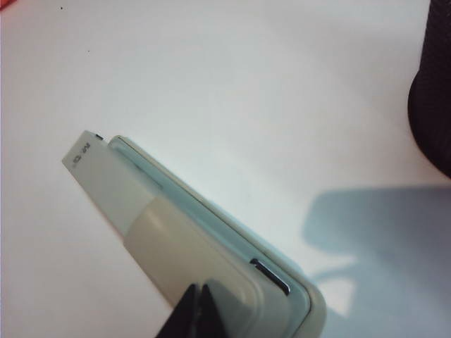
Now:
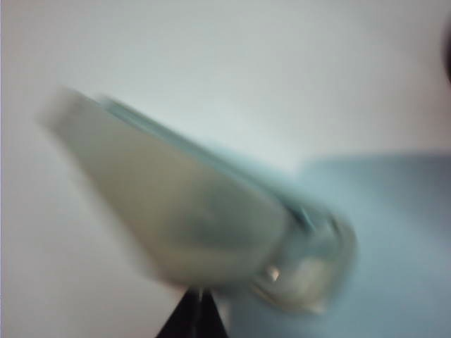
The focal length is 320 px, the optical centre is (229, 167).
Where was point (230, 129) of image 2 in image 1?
[237, 171]
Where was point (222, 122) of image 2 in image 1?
[229, 165]
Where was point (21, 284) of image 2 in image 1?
[37, 308]
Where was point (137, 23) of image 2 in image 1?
[152, 69]
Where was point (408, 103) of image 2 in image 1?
[390, 157]
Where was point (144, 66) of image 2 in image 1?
[159, 109]
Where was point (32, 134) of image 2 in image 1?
[50, 165]
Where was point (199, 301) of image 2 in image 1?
on the gripper
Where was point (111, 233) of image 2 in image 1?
[126, 262]
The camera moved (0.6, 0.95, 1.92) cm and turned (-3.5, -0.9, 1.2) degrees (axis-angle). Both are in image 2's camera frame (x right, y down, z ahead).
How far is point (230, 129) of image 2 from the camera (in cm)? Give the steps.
In image 1: (237, 171)
Lens distortion: small
Corrected for the turn = (237, 171) rotated by (3.5, 0.9, -1.2) degrees = (242, 151)
Shift in y = 151 - 129 = 22 px
Pixels from centre = 151 - 167 = -16 px
Depth = (focal length × move down - pixels from centre × move ahead) / shift = (320 × 0.95 - (-16) × 1.92) / 22 = (304 - (-30.72)) / 22 = 334.72 / 22 = 15.2 cm
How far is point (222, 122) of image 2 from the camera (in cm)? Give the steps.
In image 1: (229, 165)
Lens distortion: small
Corrected for the turn = (229, 165) rotated by (3.5, 0.9, -1.2) degrees = (234, 145)
Shift in y = 145 - 122 = 23 px
Pixels from centre = 145 - 167 = -22 px
Depth = (focal length × move down - pixels from centre × move ahead) / shift = (320 × 0.95 - (-22) × 1.92) / 23 = (304 - (-42.24)) / 23 = 346.24 / 23 = 15.1 cm
